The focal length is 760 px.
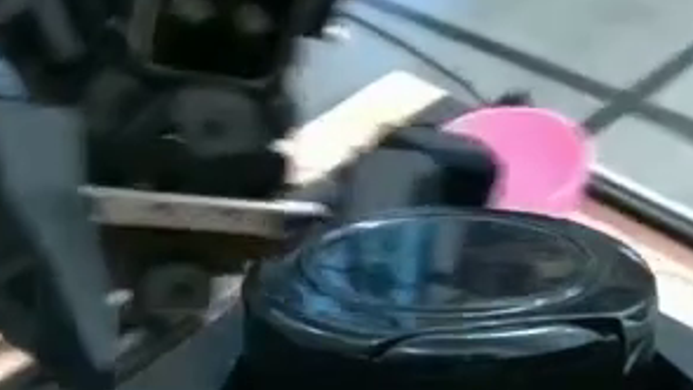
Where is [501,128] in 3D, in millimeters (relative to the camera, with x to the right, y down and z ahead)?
(151, -65, 741)

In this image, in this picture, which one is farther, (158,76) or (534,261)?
(158,76)

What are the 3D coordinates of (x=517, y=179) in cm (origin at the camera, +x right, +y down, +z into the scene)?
(16.5, -1.5, 72.9)

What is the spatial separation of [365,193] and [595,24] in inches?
104.21

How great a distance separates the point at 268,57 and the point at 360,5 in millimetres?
3009

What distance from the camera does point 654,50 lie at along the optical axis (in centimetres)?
243.2

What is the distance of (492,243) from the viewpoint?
9.7cm

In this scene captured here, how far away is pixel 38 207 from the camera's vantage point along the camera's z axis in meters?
0.167

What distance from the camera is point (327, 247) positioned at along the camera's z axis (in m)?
0.098

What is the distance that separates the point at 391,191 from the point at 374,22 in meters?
2.885

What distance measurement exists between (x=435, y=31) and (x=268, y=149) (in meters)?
2.712

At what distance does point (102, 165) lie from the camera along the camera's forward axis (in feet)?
0.685

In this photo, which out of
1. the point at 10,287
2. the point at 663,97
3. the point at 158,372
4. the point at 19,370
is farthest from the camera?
the point at 663,97

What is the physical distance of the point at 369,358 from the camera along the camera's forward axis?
0.074m

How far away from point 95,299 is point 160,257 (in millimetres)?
70

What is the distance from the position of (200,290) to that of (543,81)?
2354 millimetres

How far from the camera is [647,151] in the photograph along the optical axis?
2.089 metres

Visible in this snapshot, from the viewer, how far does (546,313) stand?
7.9cm

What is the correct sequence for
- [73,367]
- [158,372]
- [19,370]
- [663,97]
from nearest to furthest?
[158,372] → [73,367] → [19,370] → [663,97]

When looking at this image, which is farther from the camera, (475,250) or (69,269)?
(69,269)

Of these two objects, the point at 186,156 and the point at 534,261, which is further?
the point at 186,156

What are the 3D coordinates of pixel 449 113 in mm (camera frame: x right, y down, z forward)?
(116, -90, 850)

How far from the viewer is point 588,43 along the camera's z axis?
8.370 ft
